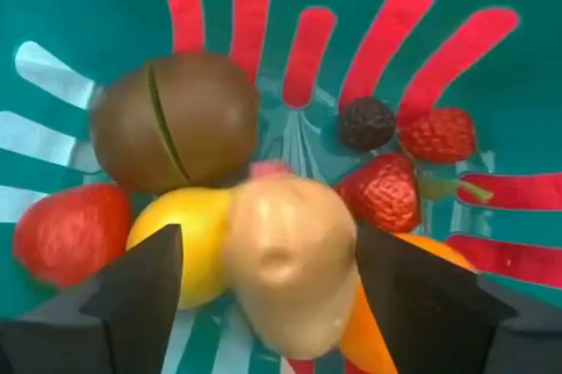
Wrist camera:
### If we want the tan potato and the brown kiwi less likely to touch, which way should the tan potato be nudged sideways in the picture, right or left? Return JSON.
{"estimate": "right"}

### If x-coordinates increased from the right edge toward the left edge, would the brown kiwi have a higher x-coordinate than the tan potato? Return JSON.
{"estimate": "yes"}

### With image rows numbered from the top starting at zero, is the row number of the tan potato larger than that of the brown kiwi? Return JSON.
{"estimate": "yes"}

